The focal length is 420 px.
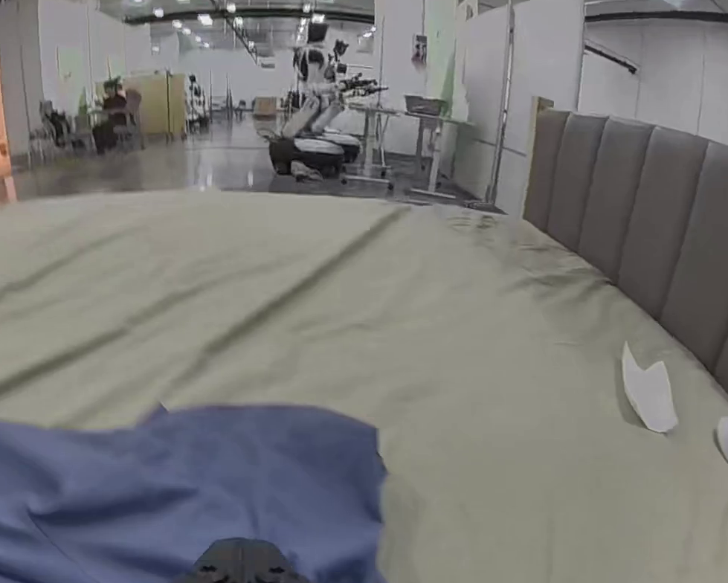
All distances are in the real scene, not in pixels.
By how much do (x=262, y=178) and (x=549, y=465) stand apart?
13.459 ft

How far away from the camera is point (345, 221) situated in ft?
3.09

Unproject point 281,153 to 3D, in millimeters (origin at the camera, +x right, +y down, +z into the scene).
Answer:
(-744, -1369, 4017)

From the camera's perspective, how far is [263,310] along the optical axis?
1.656 feet

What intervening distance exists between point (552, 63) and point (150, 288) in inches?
119.54

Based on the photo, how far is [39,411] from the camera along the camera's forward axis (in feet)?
0.92

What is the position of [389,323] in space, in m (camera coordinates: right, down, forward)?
(0.032, 0.038, 0.527)

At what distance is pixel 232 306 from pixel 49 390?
24.5 cm

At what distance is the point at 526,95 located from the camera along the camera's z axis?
2955 mm

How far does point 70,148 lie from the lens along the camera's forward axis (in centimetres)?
543.1

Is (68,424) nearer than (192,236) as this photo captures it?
Yes

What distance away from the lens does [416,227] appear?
0.97 metres

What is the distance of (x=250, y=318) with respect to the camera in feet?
1.58

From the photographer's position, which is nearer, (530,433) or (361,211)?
(530,433)

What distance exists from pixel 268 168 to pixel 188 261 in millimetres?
4219

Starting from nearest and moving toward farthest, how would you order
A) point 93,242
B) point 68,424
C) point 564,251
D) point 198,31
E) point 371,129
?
point 68,424 → point 93,242 → point 564,251 → point 371,129 → point 198,31

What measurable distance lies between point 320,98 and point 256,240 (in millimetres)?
3604

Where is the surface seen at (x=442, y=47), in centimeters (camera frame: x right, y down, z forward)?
(87.3, -234.1, 373.4)

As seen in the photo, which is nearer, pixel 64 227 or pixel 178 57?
pixel 64 227

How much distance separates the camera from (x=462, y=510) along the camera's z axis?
0.28m

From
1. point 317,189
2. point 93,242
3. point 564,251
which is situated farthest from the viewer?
point 317,189

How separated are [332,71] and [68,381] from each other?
4330mm

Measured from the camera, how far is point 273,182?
3880 mm
